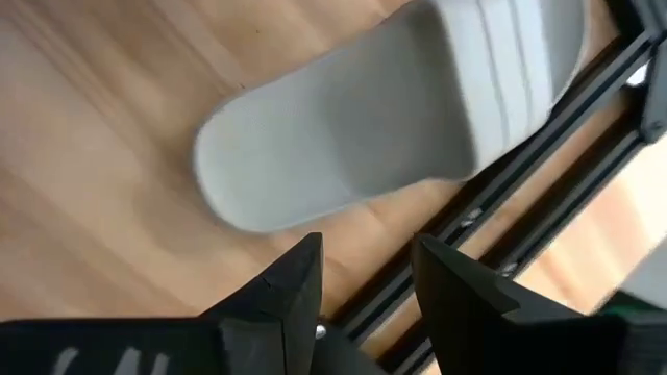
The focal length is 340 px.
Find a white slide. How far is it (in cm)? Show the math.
Pixel: (403, 110)
Edge pixels: (362, 36), (439, 178)
Apparent span = √((439 − 362)² + (178 − 36)²) = 162 px
Real span ≈ 9.5 cm
Distance from the camera = focal length × real span ÷ apparent span = 340 × 9.5 ÷ 162 = 19.9 cm
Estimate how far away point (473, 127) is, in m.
0.177
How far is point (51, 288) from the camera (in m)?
0.191
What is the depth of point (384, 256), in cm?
23.6
